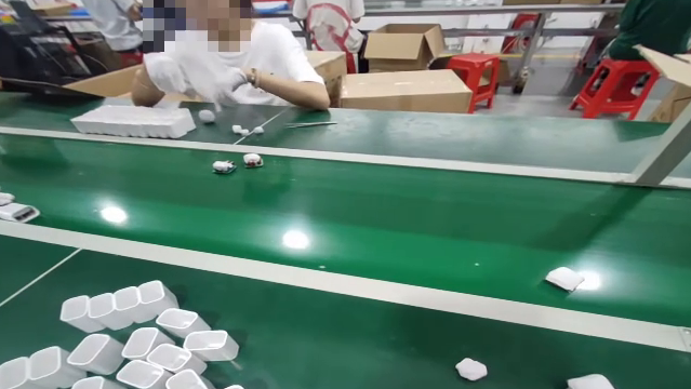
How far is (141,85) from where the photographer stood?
1103 millimetres

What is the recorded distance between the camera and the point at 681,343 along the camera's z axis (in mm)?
331

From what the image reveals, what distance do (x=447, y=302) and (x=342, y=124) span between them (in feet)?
2.483

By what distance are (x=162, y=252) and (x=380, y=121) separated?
2.310ft

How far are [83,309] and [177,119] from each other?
0.753m

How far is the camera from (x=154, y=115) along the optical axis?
103.9 cm

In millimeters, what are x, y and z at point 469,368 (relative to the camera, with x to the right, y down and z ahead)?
(128, 230, 301)

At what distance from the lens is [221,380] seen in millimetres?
310

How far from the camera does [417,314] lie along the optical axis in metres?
0.389

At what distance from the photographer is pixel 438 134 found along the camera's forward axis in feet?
2.929

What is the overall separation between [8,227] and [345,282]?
0.599 metres

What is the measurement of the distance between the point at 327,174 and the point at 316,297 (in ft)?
1.788

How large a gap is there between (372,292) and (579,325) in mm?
252

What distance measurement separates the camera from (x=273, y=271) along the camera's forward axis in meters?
0.481

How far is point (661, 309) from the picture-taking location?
1.234 feet

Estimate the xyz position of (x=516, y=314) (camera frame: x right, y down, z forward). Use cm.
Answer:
(20.9, 18.9, 38.0)

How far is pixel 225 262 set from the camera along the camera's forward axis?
0.501m

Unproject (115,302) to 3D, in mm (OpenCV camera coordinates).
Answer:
(-275, 167, 382)
